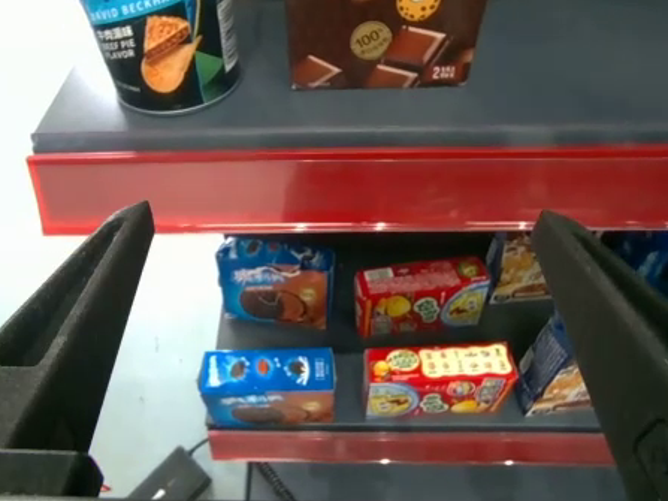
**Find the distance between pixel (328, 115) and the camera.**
About 23.5cm

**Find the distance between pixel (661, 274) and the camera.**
About 62.0cm

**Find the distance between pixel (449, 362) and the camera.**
About 50.3cm

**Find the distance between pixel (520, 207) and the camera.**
About 24.1cm

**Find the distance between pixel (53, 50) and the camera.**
About 190.0cm

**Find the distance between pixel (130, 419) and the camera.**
About 102.5cm

